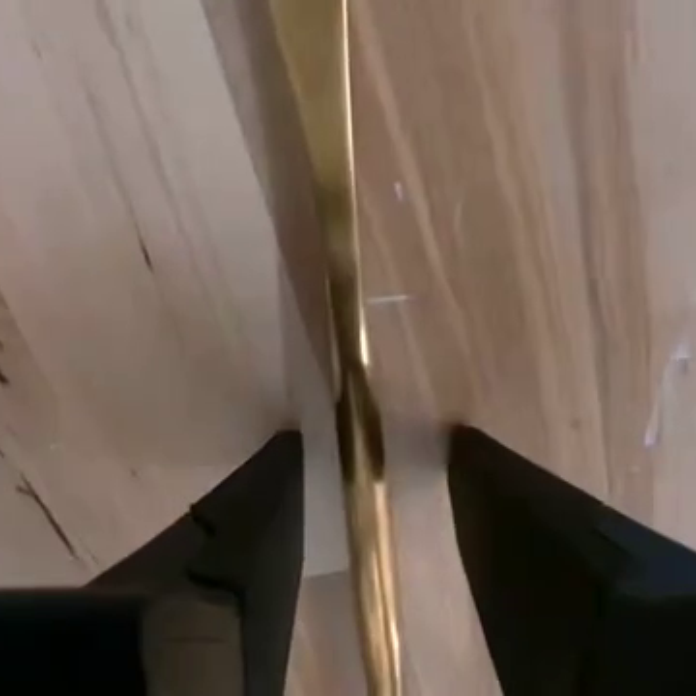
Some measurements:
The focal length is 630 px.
**Question:** Which horizontal and vertical shift centers the end effector on the gold utensil at column 343, row 290? (Unit: cm) Reply in plain English.
**Answer:** Slide 0.8 centimetres left and 3.0 centimetres up.

